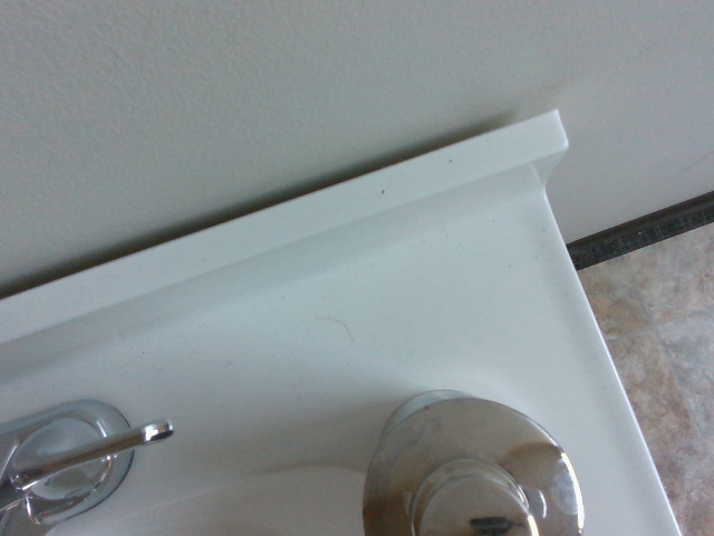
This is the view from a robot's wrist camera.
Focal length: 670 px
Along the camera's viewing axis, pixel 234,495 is 0.355 m out.
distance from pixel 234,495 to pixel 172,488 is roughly 0.033 m
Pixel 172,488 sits 0.357 m from the camera.
